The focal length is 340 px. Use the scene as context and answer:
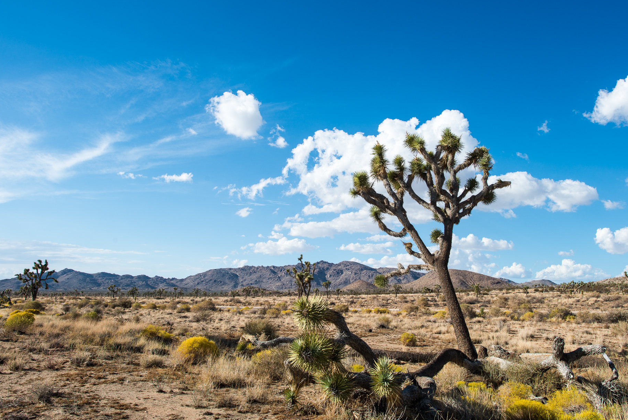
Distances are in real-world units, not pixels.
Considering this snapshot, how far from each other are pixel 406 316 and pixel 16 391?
25741mm

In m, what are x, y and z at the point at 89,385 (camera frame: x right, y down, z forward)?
(-5.36, 4.20, 8.21)

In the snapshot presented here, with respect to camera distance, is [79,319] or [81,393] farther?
[79,319]

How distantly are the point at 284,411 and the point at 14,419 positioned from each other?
4.29m

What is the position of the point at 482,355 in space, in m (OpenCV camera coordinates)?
(5.30, 4.58, 10.28)

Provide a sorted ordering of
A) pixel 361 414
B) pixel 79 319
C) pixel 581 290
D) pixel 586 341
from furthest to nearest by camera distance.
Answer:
pixel 581 290
pixel 79 319
pixel 586 341
pixel 361 414

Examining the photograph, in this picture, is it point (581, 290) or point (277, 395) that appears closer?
point (277, 395)

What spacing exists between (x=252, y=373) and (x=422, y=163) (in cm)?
877

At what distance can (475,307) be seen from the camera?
35.6 meters

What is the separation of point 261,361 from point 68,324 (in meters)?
12.0

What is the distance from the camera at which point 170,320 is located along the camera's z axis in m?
24.8

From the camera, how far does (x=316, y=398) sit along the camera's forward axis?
24.1ft

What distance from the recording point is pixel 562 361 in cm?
743

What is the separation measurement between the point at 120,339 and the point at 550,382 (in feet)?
46.5

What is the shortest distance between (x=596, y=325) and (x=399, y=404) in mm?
21436

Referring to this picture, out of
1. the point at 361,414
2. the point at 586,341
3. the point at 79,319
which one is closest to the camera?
the point at 361,414

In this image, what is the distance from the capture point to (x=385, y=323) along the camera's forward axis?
22865 millimetres

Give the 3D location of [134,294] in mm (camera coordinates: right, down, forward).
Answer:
(-34438, 16344, 65950)

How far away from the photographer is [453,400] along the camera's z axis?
6146 millimetres

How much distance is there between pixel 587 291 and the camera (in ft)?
185

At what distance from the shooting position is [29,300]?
4077cm

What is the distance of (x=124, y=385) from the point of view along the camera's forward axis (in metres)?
8.34

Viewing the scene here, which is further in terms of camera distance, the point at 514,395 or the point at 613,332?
the point at 613,332
